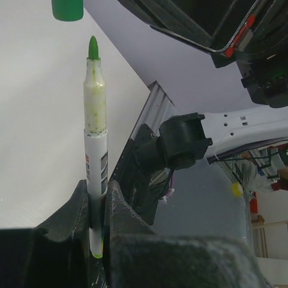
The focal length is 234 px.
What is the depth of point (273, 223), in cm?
221.9
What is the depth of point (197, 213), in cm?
58.8
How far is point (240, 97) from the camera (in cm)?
64.0
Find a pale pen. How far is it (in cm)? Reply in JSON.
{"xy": [96, 150], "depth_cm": 9.6}
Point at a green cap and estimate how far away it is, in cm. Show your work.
Pixel: (67, 9)
Edge pixels: (52, 10), (83, 10)
Size in pixels = 83 - 52 = 31 px
Physical size ~ 1.1 cm
Distance = focal length * physical size / size in pixels = 234 * 1.1 / 31 = 8.3 cm
